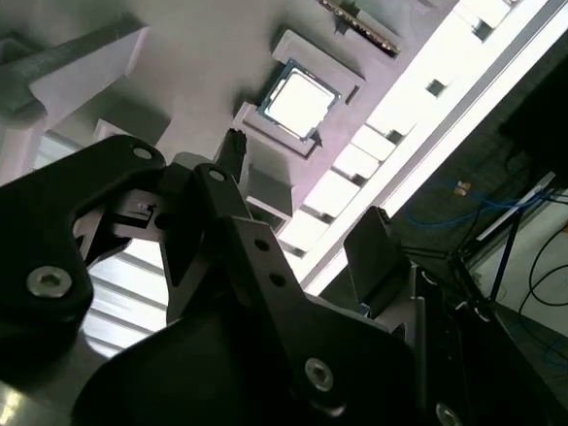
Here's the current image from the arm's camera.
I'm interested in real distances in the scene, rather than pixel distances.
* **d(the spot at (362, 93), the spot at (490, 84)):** 0.088 m
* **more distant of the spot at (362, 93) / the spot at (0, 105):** The spot at (362, 93)
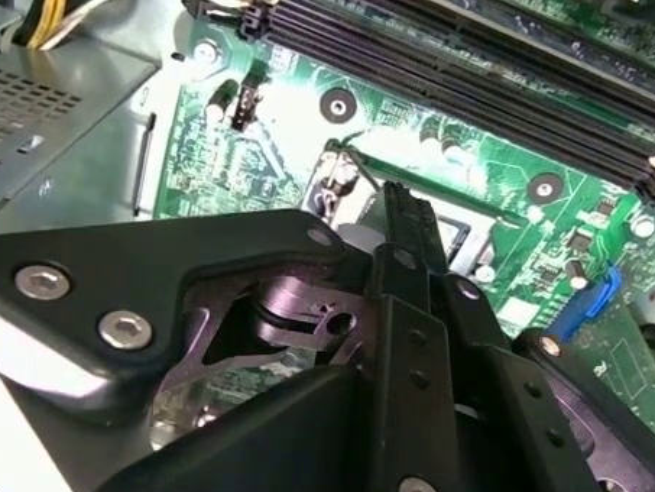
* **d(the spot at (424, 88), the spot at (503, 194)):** 0.049 m
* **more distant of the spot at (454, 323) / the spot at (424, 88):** The spot at (424, 88)
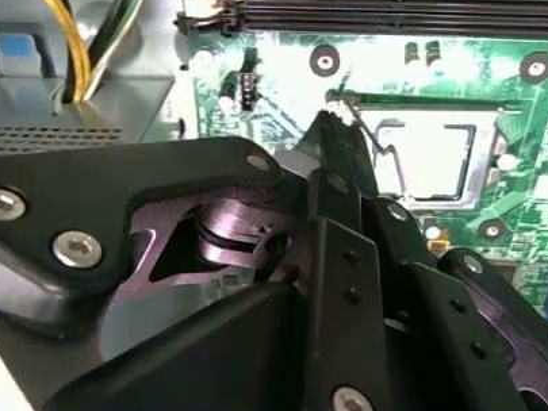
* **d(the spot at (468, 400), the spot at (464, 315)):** 0.021 m
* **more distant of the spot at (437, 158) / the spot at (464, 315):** The spot at (437, 158)
